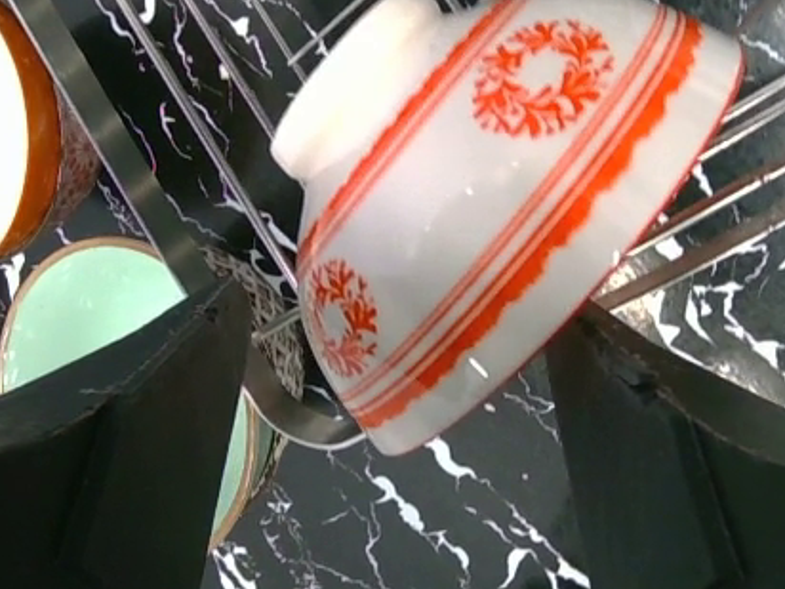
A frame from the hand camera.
Which way to the pale green bowl at (101, 288) from the tool tip, left or right? Tell me briefly.
Answer: Left, that's it.
Distance of the pale green bowl at (101, 288) from the lens? (Unit: cm) A rough figure will do. Answer in a sentence.
Answer: The pale green bowl at (101, 288) sits about 28 centimetres away.
